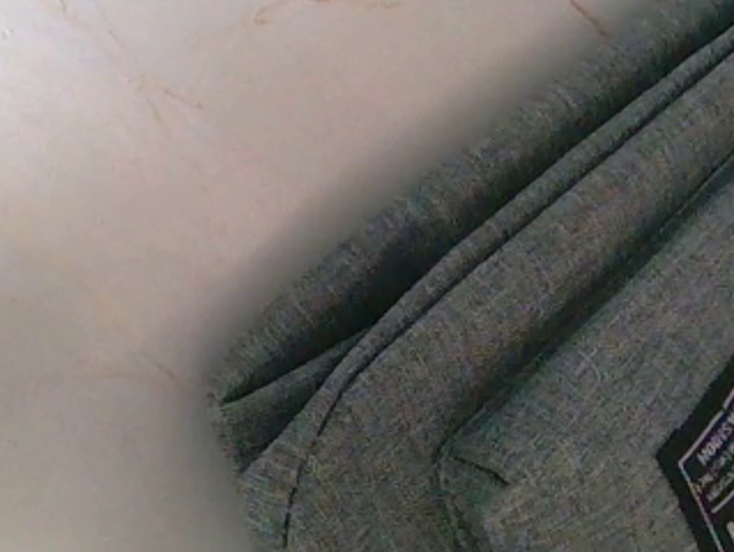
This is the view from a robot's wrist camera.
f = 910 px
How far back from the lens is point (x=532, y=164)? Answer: 17.8 cm.
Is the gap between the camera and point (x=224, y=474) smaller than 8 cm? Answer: No.
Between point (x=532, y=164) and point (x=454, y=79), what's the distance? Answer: 2.5 cm.
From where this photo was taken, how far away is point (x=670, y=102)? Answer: 18.1 cm.
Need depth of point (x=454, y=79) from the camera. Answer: 18.7 cm.
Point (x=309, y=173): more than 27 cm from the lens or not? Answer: No.
